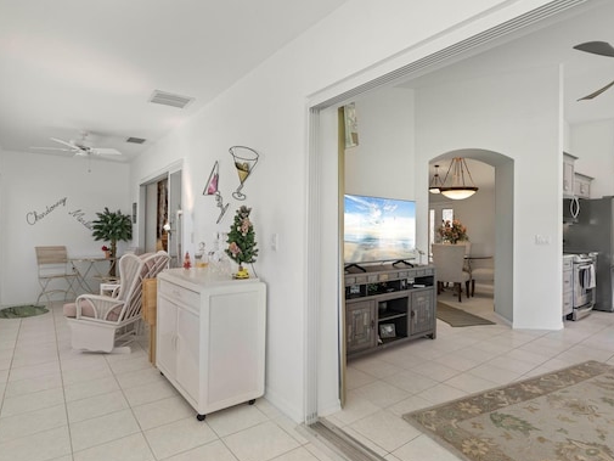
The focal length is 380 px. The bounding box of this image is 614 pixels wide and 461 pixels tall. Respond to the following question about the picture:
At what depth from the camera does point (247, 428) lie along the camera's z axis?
247 centimetres

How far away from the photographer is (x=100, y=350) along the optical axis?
3.93 meters

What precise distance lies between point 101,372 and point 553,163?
556cm

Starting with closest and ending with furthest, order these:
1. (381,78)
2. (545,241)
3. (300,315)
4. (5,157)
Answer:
(381,78), (300,315), (545,241), (5,157)

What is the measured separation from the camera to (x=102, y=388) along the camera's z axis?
3.11m

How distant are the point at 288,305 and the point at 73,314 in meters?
2.82

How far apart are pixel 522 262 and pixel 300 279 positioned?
11.9 feet

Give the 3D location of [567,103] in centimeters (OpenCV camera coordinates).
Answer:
(395, -191, 567)

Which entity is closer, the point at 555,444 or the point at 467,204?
the point at 555,444

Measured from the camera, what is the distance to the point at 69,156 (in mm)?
6951

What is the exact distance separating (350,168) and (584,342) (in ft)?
11.1

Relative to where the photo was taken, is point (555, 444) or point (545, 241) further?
point (545, 241)

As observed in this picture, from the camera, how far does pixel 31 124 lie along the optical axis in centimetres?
505

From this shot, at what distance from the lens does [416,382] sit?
123 inches

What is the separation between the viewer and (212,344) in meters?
2.59

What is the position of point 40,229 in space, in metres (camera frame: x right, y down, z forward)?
(-4.72, -0.02, 6.83)

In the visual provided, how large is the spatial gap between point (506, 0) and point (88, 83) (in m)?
3.57

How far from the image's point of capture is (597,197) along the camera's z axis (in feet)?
20.3

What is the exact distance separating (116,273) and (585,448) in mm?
7329

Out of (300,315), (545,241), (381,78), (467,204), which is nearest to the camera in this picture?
(381,78)

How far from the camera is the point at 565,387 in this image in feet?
9.88

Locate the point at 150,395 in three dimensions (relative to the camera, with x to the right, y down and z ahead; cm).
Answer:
(-123, 131, 298)

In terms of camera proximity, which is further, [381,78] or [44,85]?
[44,85]
